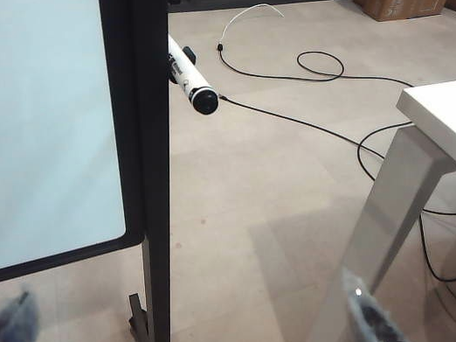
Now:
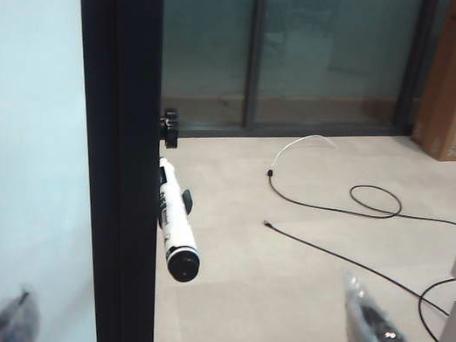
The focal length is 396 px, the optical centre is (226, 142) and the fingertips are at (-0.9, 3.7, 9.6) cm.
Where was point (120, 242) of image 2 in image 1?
[139, 95]
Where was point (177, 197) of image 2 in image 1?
[181, 52]
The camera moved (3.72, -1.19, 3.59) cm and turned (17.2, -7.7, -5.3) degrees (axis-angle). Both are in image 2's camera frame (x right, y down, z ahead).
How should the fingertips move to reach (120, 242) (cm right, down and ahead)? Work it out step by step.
Same point in image 1: (139, 95)
Lens distortion: small
With the camera's turn undone = (139, 95) rotated by (-17.2, 7.7, 5.3) degrees = (193, 209)
Disparity in x = 193 - 120 = 73 px
Pixels from centre = 193 - 226 = -33 px
Depth = (focal length * move right - pixels from centre * move ahead) / disparity = (396 * 3.72 - (-33) * 3.59) / 73 = (1473.12 - (-118.47)) / 73 = 1591.59 / 73 = 21.8 cm
Right of the camera = (x - centre x) * depth / focal length = (120 - 226) * 21.8 / 396 = -5.8 cm
Down from the camera = (y - centre y) * depth / focal length = (242 - 142) * 21.8 / 396 = 5.5 cm
Offset = (right, down, depth) - fingertips = (-5.8, 5.5, 21.8) - (-0.9, 3.7, 9.6) = (-4.9, 1.8, 12.2) cm
Between the fingers? no
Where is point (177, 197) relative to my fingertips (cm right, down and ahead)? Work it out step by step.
Same point in image 1: (181, 52)
Lens distortion: small
With the camera's turn undone = (181, 52) rotated by (-17.2, 7.7, 5.3) degrees = (238, 171)
Disparity in x = 238 - 177 = 61 px
Pixels from centre = 238 - 226 = 12 px
Depth = (focal length * move right - pixels from centre * move ahead) / disparity = (396 * 3.72 - 12 * 3.59) / 61 = (1473.12 - 43.08) / 61 = 1430.04 / 61 = 23.4 cm
Right of the camera = (x - centre x) * depth / focal length = (177 - 226) * 23.4 / 396 = -2.9 cm
Down from the camera = (y - centre y) * depth / focal length = (197 - 142) * 23.4 / 396 = 3.2 cm
Offset = (right, down, depth) - fingertips = (-2.9, 3.2, 23.4) - (-0.9, 3.7, 9.6) = (-2.0, -0.5, 13.8) cm
Between the fingers? no
